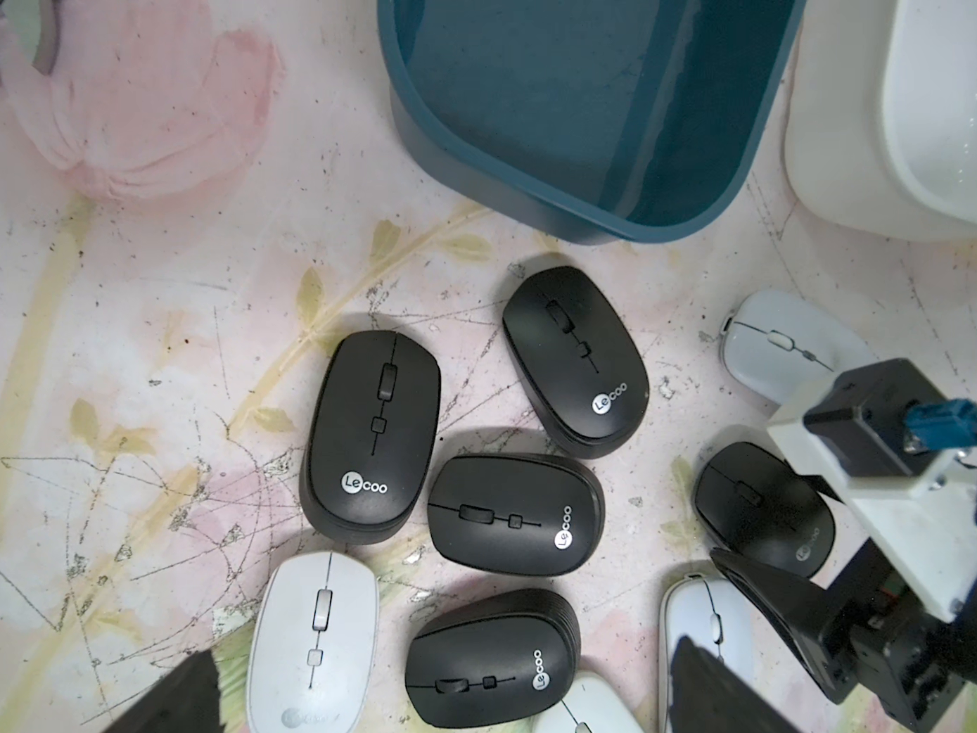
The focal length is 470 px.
From the end effector fingertips to the glossy white mouse @ [788, 344] it is 271 mm.
